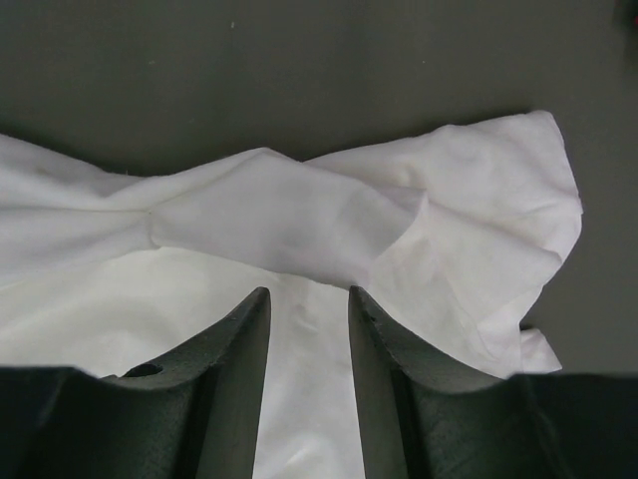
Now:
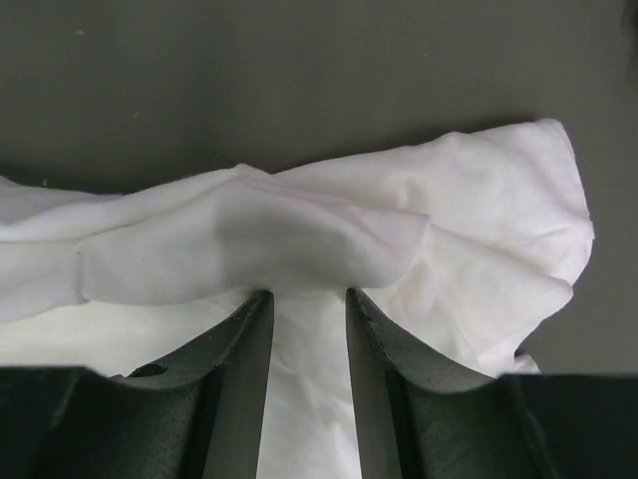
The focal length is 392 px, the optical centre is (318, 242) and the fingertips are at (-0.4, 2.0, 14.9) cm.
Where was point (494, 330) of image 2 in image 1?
[492, 298]
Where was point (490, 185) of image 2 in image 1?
[482, 167]
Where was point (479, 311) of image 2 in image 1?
[477, 281]
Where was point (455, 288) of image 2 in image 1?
[453, 260]
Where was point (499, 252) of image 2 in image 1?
[494, 228]
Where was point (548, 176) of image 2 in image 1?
[536, 159]
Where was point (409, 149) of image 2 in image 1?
[408, 139]
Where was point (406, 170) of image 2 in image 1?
[406, 156]
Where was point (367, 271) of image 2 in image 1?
[369, 239]
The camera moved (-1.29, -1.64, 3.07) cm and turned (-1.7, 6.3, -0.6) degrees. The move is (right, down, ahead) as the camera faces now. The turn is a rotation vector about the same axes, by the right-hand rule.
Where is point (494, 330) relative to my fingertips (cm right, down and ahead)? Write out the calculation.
In image 1: (492, 298)
Lens distortion: small
With the camera's turn undone = (492, 298) rotated by (1.7, -6.3, 0.6) degrees = (442, 286)
Disparity in x = 442 - 494 = -52 px
Pixels from centre = 442 - 318 = 124 px
Depth = (focal length * move right - pixels from centre * move ahead) / disparity = (392 * (-1.29) - 124 * 3.07) / (-52) = (-505.68 - 380.68) / (-52) = -886.36 / (-52) = 17.0 cm
Right of the camera = (x - centre x) * depth / focal length = (494 - 318) * 17.0 / 392 = 7.6 cm
Down from the camera = (y - centre y) * depth / focal length = (330 - 242) * 17.0 / 392 = 3.8 cm
Offset = (right, down, depth) - fingertips = (7.6, 3.8, 17.0) - (-0.4, 2.0, 14.9) = (8.0, 1.8, 2.1) cm
Would closing now pinch that exact spot? no
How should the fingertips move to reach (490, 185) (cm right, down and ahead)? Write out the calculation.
In image 1: (482, 167)
Lens distortion: small
With the camera's turn undone = (482, 167) rotated by (1.7, -6.3, 0.6) degrees = (435, 159)
Disparity in x = 435 - 490 = -55 px
Pixels from centre = 435 - 318 = 117 px
Depth = (focal length * move right - pixels from centre * move ahead) / disparity = (392 * (-1.29) - 117 * 3.07) / (-55) = (-505.68 - 359.19) / (-55) = -864.87 / (-55) = 15.7 cm
Right of the camera = (x - centre x) * depth / focal length = (490 - 318) * 15.7 / 392 = 6.9 cm
Down from the camera = (y - centre y) * depth / focal length = (185 - 242) * 15.7 / 392 = -2.3 cm
Offset = (right, down, depth) - fingertips = (6.9, -2.3, 15.7) - (-0.4, 2.0, 14.9) = (7.3, -4.3, 0.8) cm
Would closing now pinch that exact spot? no
